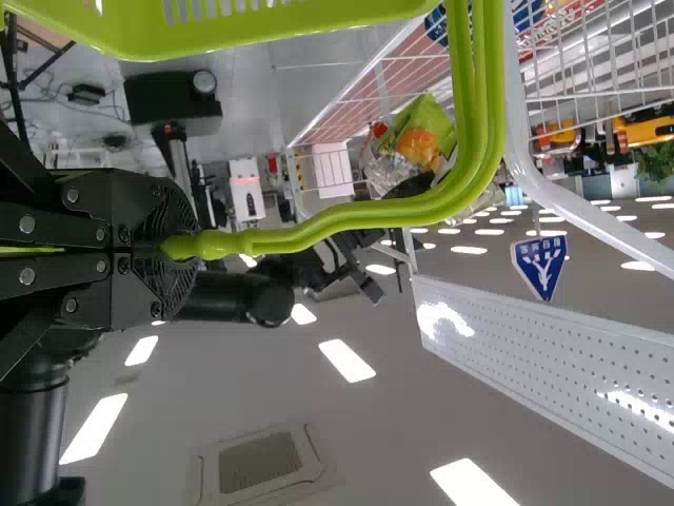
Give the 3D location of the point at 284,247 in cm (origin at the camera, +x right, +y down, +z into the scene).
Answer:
(-2.6, -0.1, 20.8)

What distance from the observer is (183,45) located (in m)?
0.31

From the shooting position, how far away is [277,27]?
0.29 meters

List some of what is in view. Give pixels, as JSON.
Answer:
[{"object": "green handle", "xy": [478, 138]}]

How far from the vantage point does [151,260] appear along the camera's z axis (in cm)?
18.5

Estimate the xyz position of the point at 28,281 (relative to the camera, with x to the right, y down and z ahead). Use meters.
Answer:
(-0.093, 0.010, 0.124)

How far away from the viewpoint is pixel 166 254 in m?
0.19

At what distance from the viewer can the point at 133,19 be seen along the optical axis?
303mm

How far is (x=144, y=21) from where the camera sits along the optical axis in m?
0.31

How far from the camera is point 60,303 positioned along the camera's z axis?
5.67 inches

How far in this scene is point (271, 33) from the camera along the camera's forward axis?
29.6 centimetres
